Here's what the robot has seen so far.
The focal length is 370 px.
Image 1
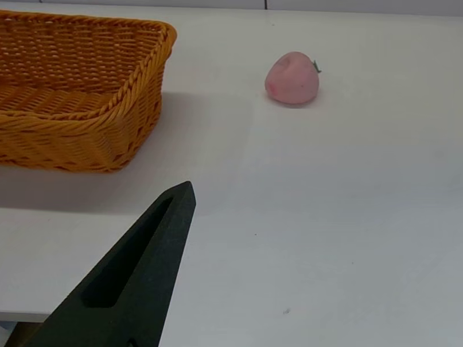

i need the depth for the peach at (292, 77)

approximately 15.5 in

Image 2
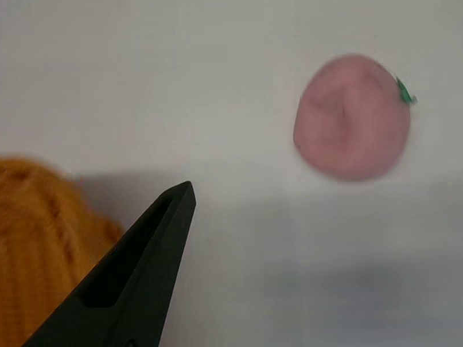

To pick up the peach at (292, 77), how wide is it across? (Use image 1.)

approximately 2.3 in

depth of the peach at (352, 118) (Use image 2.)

approximately 9.7 in

